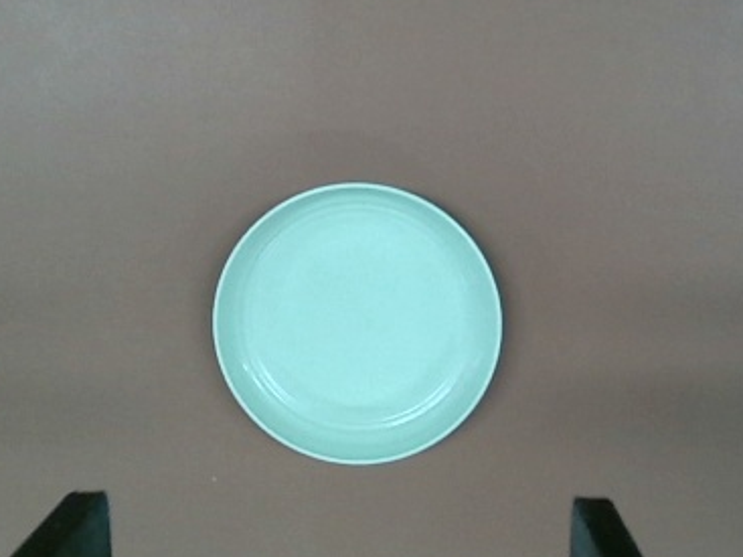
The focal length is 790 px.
Input: Determine the axial distance between the fingertips and the green plate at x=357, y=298.
Output: 39.2 centimeters
Input: Is my end effector aligned on the green plate inside 2 centimeters?
Output: No
